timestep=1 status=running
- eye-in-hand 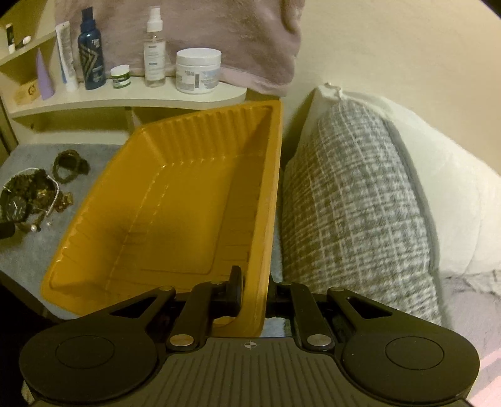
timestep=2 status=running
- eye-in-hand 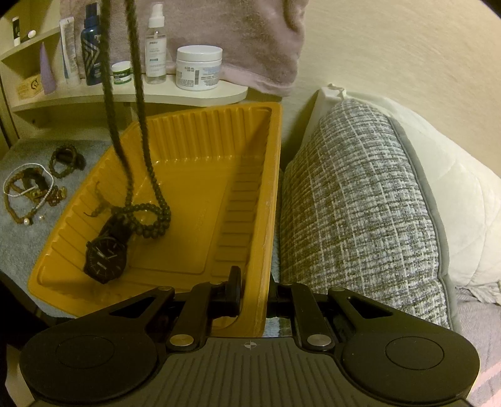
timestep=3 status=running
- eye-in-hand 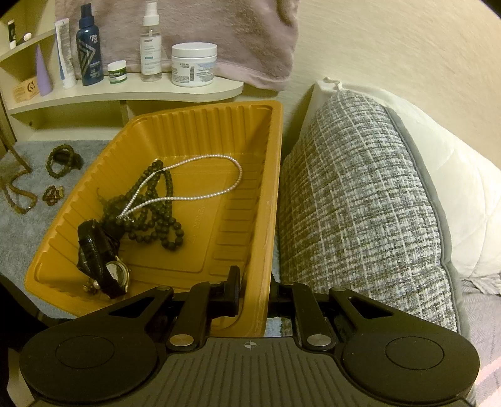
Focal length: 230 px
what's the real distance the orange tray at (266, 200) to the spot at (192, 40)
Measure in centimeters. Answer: 30.0 cm
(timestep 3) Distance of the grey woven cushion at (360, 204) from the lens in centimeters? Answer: 17.4 cm
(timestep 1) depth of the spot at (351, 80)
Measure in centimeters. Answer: 33.9 cm
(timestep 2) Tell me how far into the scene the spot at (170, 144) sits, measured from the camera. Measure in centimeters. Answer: 29.9 cm
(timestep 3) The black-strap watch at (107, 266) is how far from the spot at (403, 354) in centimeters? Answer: 19.7 cm
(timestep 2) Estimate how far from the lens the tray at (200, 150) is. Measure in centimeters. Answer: 30.2 cm
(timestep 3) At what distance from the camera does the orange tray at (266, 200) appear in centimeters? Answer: 14.0 cm
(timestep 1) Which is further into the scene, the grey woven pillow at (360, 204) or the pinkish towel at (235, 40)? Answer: The pinkish towel
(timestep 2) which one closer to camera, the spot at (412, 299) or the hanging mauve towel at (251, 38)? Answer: The spot at (412, 299)
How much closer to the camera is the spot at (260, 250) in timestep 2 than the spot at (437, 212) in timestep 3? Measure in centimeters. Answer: 2.8 cm
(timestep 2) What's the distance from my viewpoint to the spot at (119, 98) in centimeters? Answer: 27.0 cm
